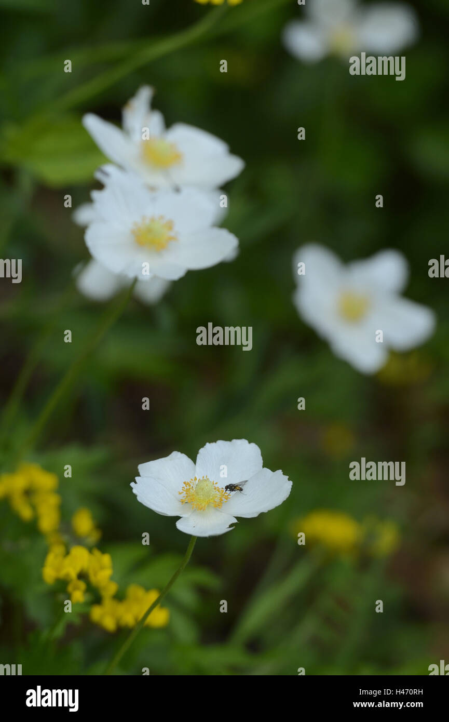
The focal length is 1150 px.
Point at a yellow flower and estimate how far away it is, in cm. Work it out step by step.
Location: (331, 531)
Edge pixels: (297, 521), (361, 538)
Apparent size = sqrt((361 - 297)**2 + (538 - 521)**2) = 66 px
Physical size ~ 2.9 cm
Distance from the camera = focal length * physical size / apparent size = 1150 * 2.9 / 66 = 50.5 cm
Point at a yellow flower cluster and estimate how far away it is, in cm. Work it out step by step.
Location: (104, 586)
Edge pixels: (48, 553), (164, 625)
Apparent size = sqrt((164 - 48)**2 + (625 - 553)**2) = 137 px
Physical size ~ 4.1 cm
Distance from the camera = focal length * physical size / apparent size = 1150 * 4.1 / 137 = 34.4 cm
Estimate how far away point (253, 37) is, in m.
0.67
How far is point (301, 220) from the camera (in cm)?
68.5
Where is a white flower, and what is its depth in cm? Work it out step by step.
Location: (164, 147)
Edge pixels: (83, 118), (237, 175)
Apparent size = sqrt((237 - 83)**2 + (175 - 118)**2) = 164 px
Physical size ~ 5.8 cm
Distance from the camera = focal length * physical size / apparent size = 1150 * 5.8 / 164 = 40.7 cm
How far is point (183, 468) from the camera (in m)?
0.34
